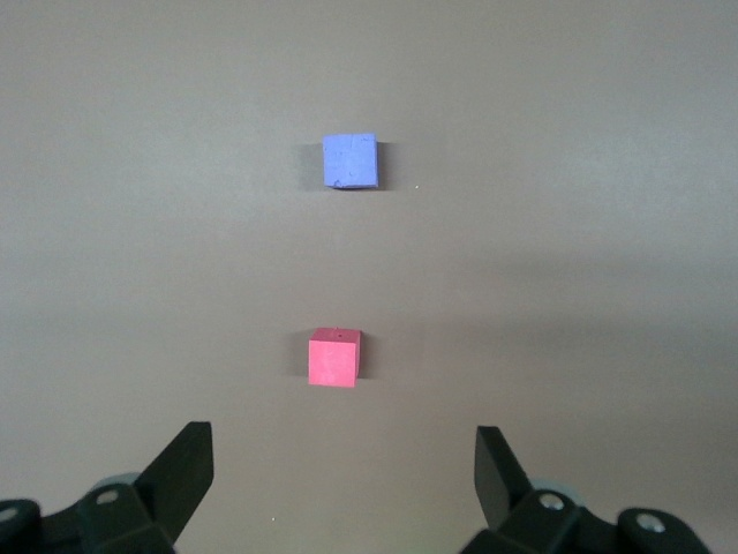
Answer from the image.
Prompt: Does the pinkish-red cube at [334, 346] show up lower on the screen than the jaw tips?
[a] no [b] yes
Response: a

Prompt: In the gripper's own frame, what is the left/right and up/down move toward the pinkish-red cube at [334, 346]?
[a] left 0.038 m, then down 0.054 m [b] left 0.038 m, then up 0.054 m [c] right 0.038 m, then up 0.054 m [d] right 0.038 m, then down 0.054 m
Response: a

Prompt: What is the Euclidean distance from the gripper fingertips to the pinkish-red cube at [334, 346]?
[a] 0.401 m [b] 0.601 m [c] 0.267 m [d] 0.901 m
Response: a

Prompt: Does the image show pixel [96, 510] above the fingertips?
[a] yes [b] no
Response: b

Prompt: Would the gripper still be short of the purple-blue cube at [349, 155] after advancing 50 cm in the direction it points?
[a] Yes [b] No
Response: b

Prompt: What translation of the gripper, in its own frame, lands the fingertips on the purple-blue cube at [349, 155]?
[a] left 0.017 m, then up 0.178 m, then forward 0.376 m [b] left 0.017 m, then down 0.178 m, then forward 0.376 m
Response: a

